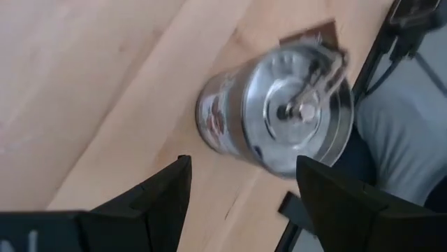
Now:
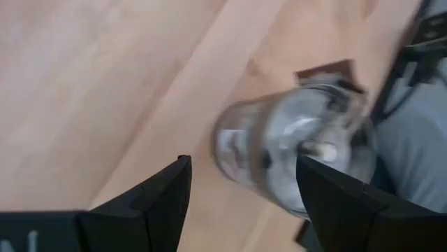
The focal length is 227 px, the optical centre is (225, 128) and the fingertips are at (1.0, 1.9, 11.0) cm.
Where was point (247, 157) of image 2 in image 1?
[226, 119]
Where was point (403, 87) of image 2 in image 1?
[384, 64]
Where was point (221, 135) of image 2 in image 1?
[203, 103]
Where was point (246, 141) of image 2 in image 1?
[226, 101]
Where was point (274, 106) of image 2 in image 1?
[255, 66]
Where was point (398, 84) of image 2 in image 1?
[380, 60]
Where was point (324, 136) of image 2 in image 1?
[305, 97]
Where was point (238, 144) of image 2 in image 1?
[220, 106]
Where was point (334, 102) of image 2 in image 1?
[317, 64]
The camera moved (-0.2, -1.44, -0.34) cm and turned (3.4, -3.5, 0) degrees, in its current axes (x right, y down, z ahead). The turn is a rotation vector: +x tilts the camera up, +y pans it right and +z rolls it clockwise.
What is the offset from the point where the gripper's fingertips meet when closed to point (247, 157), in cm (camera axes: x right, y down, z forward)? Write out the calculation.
Same point in image 1: (226, 119)
Lens distortion: small
Corrected for the turn = (226, 119) rotated by (-3.4, 3.5, 0) degrees = (240, 132)
Disparity in y = 132 − 157 = -25 px
Pixels from centre = 132 − 128 = 4 px
Depth = (focal length × move down − pixels from centre × move ahead) / disparity = (227 × (-1.44) − 4 × (-0.34)) / (-25) = (-326.88 − (-1.36)) / (-25) = -325.52 / (-25) = 13.0 cm
Right of the camera = (x − centre x) × depth / focal length = (247 − 225) × 13.0 / 227 = 1.3 cm
Down from the camera = (y − centre y) × depth / focal length = (157 − 128) × 13.0 / 227 = 1.7 cm
From the fingertips = (right, down, depth) − fingertips = (1.3, 1.7, 13.0) − (1.0, 1.9, 11.0) = (0.3, -0.2, 2.0) cm
Between the fingers? no
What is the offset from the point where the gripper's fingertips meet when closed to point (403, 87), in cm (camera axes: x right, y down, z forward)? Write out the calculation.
Same point in image 1: (384, 64)
Lens distortion: small, but there's too little parallax to triangulate reliably
Estimated depth ≈ 25.7 cm
Right of the camera ≈ 20.4 cm
Down from the camera ≈ -4.6 cm
From the fingertips = (right, down, depth) − fingertips = (20.4, -4.6, 25.7) − (1.0, 1.9, 11.0) = (19.4, -6.5, 14.7) cm
Between the fingers? no
